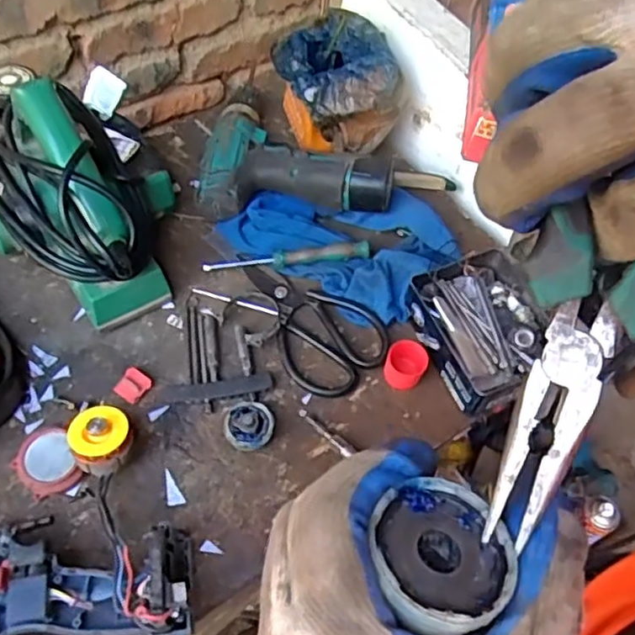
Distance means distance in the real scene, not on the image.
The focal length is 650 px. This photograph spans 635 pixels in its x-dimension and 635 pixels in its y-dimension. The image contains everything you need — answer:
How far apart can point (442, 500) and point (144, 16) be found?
74.3 cm

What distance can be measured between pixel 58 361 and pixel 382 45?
45.7 cm

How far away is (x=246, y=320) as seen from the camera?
0.62 metres

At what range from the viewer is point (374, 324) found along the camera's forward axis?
0.63m

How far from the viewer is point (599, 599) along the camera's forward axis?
1.304ft

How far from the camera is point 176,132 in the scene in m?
0.73

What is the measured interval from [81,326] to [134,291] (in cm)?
6.2

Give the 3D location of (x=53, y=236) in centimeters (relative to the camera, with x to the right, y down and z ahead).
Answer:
(-21.8, -6.7, 53.5)

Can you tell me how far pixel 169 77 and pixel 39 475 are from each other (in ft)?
1.88

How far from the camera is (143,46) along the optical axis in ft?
2.63

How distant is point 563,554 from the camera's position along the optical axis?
0.18 m

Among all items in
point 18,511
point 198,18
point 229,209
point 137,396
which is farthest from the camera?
point 198,18

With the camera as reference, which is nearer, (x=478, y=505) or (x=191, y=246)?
(x=478, y=505)

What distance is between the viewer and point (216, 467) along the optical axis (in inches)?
21.23

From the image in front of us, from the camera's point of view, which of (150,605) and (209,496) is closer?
(150,605)

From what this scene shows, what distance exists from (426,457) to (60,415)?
1.364ft

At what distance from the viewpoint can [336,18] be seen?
27.72 inches

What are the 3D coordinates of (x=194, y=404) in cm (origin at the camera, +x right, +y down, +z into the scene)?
(-10.6, 7.5, 56.2)

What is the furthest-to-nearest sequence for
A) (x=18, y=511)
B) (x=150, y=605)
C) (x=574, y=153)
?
1. (x=18, y=511)
2. (x=150, y=605)
3. (x=574, y=153)

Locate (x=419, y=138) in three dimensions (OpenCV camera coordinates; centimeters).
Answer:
(12.0, -21.1, 76.9)

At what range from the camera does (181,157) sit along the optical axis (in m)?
0.71

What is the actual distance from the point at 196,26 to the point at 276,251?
14.96 inches

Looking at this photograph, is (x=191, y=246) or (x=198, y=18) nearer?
(x=191, y=246)
